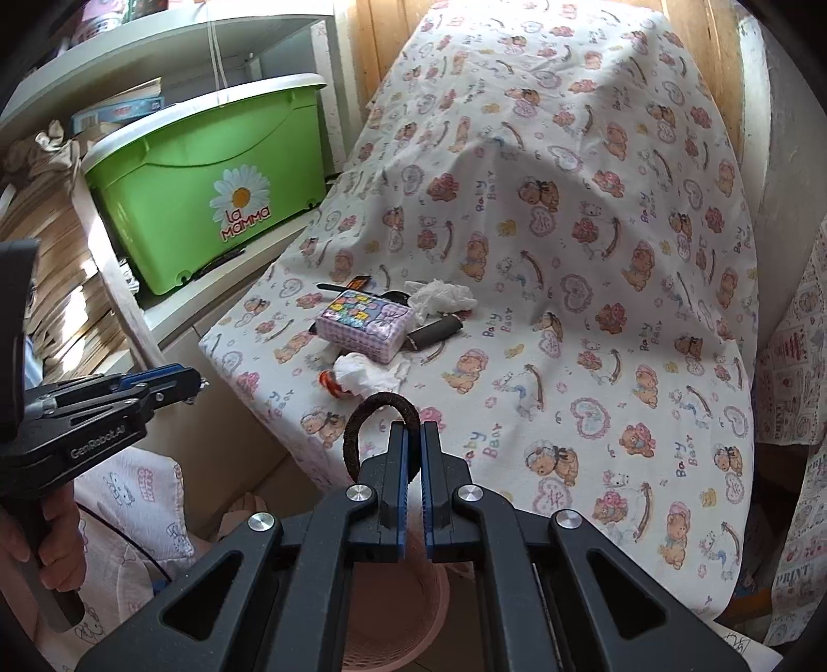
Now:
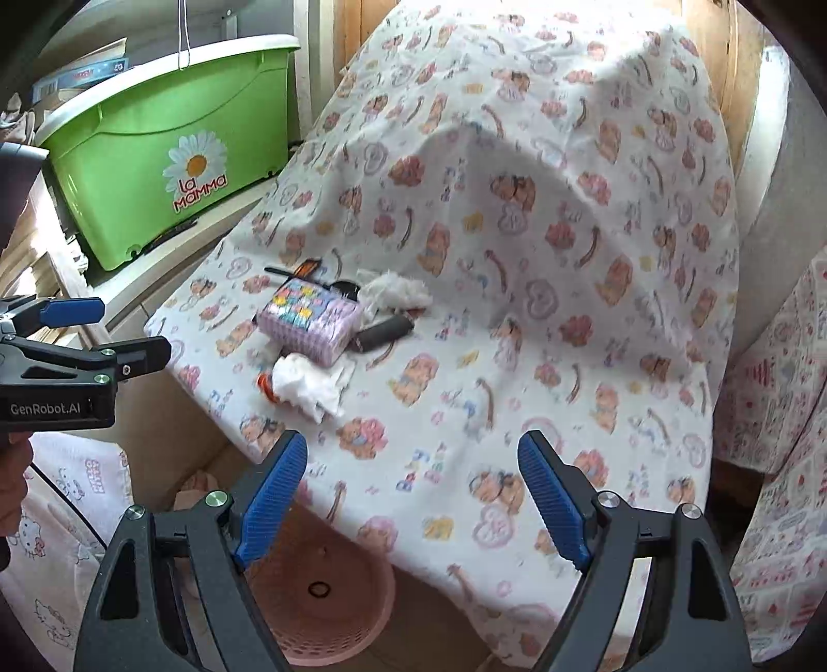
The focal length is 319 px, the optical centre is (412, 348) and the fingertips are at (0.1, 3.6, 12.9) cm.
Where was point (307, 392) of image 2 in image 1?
[368, 382]
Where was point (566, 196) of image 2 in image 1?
[585, 194]
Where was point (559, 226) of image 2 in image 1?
[583, 222]
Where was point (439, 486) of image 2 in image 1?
[497, 461]
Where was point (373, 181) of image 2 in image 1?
[413, 200]
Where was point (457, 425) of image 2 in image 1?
[510, 406]
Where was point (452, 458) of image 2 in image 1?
[508, 436]
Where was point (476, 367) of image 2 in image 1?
[523, 356]
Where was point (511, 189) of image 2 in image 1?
[537, 194]
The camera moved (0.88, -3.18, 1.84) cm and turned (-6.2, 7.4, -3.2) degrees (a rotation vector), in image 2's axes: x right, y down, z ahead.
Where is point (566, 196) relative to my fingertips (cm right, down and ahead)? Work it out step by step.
In image 1: (585, 194)
Lens distortion: too large to triangulate
Estimated depth: about 20.3 cm
Right of the camera: about 11.7 cm
Down from the camera: about -11.7 cm
Offset = (right, down, depth) - fingertips = (11.7, -11.7, 20.3) - (0.1, 3.6, 12.9) = (11.6, -15.3, 7.4) cm
Between the fingers? no
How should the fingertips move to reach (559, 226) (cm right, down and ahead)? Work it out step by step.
In image 1: (583, 222)
Lens distortion: too large to triangulate
Estimated depth: about 22.0 cm
Right of the camera: about 11.6 cm
Down from the camera: about -9.7 cm
Offset = (right, down, depth) - fingertips = (11.6, -9.7, 22.0) - (0.1, 3.6, 12.9) = (11.5, -13.3, 9.1) cm
Between the fingers? no
